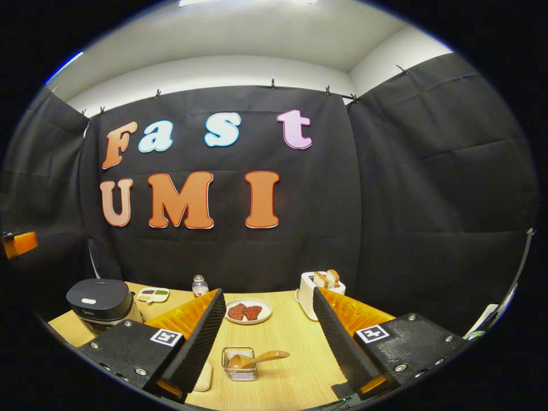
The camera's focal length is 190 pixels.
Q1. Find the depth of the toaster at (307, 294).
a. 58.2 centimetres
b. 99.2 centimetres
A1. a.

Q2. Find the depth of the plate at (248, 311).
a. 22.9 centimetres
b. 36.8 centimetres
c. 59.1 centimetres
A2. c.

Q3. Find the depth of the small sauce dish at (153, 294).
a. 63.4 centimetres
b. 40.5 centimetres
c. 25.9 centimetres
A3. a.

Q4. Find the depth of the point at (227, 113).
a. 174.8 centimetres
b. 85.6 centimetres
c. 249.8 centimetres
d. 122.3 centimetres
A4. b.

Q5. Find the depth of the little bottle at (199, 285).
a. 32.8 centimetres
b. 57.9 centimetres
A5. b.

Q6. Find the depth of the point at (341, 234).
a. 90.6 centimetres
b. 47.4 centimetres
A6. a.

